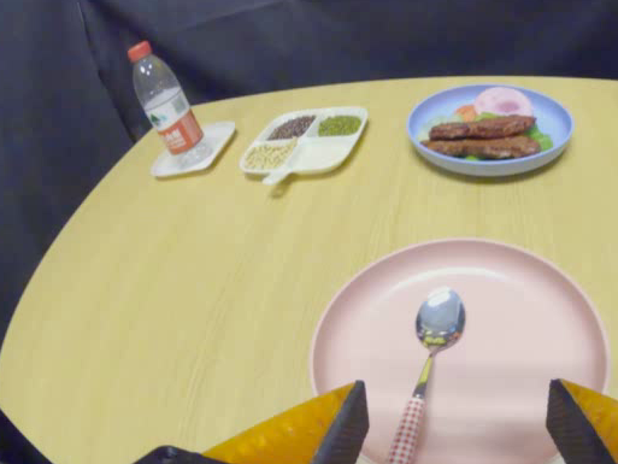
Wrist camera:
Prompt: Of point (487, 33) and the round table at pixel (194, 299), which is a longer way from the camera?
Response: point (487, 33)

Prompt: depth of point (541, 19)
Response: 509 millimetres

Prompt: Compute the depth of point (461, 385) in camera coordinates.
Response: 225 millimetres

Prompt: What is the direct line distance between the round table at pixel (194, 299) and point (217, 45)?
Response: 666 millimetres

